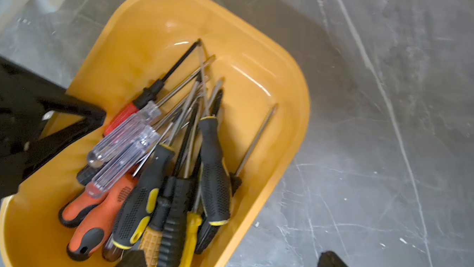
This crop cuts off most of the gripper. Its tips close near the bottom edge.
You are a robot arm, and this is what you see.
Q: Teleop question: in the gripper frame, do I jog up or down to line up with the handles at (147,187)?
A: Down.
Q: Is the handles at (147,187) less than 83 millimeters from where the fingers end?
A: No.
